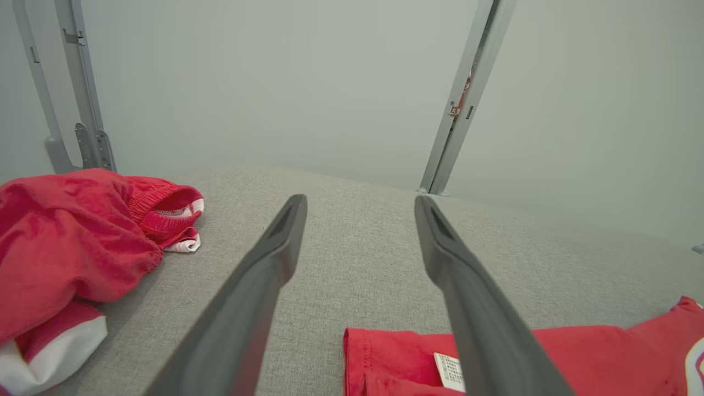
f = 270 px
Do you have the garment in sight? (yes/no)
yes

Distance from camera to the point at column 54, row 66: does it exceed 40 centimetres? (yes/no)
yes

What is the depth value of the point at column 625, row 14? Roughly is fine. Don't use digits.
fifty-nine centimetres

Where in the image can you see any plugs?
not in the image

